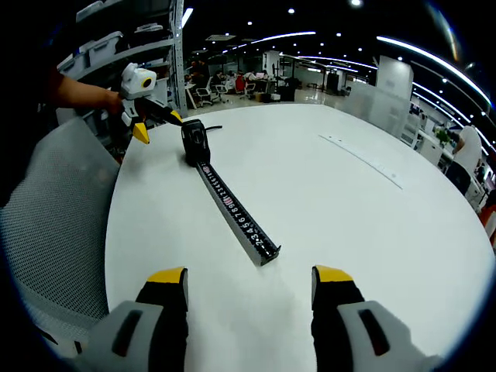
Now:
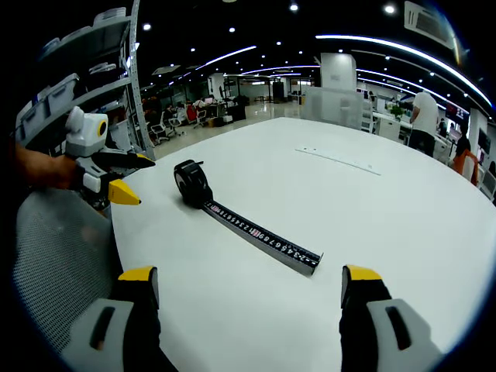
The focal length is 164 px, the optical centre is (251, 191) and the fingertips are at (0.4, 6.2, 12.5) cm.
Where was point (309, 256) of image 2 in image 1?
[267, 243]
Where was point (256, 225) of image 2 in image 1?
[232, 193]
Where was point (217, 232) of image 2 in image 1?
[198, 191]
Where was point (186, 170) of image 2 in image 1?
[189, 128]
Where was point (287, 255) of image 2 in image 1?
[244, 233]
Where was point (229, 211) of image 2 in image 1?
[216, 175]
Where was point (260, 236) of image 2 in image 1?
[230, 206]
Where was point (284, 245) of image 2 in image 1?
[248, 222]
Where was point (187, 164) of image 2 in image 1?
[192, 122]
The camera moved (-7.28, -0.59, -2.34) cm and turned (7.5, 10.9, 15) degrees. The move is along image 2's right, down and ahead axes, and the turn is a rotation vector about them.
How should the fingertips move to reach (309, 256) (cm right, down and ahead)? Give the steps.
Same point in image 1: (267, 243)
Lens distortion: too large to triangulate
Estimated depth ≈ 18.9 cm
Right of the camera ≈ 7.4 cm
Down from the camera ≈ 8.3 cm
From the fingertips = (right, down, depth) − fingertips = (7.4, 8.3, 18.9) − (0.4, 6.2, 12.5) = (7.0, 2.1, 6.4) cm
Between the fingers? no
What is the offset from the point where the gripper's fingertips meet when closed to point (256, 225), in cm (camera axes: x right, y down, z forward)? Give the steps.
Same point in image 1: (232, 193)
Lens distortion: small
Corrected for the turn = (232, 193) rotated by (-7.5, -10.9, -15) degrees = (203, 224)
Disparity in x = 203 − 256 = -53 px
Pixels from centre = 203 − 251 = -48 px
Depth = (focal length × move right − pixels from centre × move ahead) ÷ disparity = (164 × (-7.28) − (-48) × (-2.34)) ÷ (-53) = (-1193.92 − 112.32) ÷ (-53) = -1306.24 ÷ (-53) = 24.6 cm
Right of the camera = (x − centre x) × depth ÷ focal length = (256 − 251) × 24.6 ÷ 164 = 0.8 cm
Down from the camera = (y − centre y) × depth ÷ focal length = (225 − 191) × 24.6 ÷ 164 = 5.1 cm
From the fingertips = (right, down, depth) − fingertips = (0.8, 5.1, 24.6) − (0.4, 6.2, 12.5) = (0.4, -1.1, 12.1) cm
Between the fingers? no
